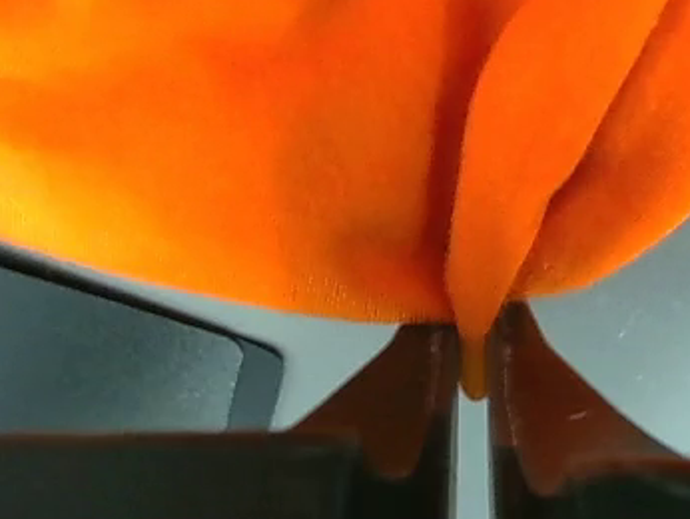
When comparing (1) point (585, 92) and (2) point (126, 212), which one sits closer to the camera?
(1) point (585, 92)

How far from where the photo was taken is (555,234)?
0.114 metres

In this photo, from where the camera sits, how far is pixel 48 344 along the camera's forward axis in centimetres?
19.0

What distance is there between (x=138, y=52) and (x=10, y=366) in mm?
113

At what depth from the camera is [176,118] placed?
0.386ft

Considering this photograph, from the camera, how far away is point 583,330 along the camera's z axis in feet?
0.492

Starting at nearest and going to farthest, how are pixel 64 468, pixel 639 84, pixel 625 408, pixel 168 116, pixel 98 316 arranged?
pixel 64 468, pixel 639 84, pixel 168 116, pixel 625 408, pixel 98 316

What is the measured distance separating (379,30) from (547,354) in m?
0.049

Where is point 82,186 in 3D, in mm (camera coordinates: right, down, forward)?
(-39, -11, 125)

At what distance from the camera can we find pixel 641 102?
9.9 centimetres

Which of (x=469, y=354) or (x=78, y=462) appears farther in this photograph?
(x=469, y=354)

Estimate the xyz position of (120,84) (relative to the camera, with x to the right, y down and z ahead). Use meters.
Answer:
(-0.032, -0.025, 0.115)

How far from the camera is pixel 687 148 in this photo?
10.2cm

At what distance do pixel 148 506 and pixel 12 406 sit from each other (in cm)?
19.0

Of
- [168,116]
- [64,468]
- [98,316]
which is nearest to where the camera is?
[64,468]

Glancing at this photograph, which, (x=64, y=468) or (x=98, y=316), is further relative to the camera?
(x=98, y=316)

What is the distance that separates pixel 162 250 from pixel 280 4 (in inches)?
1.90

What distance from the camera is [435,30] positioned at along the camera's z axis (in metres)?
0.102

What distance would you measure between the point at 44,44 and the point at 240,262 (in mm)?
44

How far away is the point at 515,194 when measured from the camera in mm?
111

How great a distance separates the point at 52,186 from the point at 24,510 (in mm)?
97

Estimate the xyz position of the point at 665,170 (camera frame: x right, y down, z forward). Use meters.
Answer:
(0.045, -0.012, 0.105)

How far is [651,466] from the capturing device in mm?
32
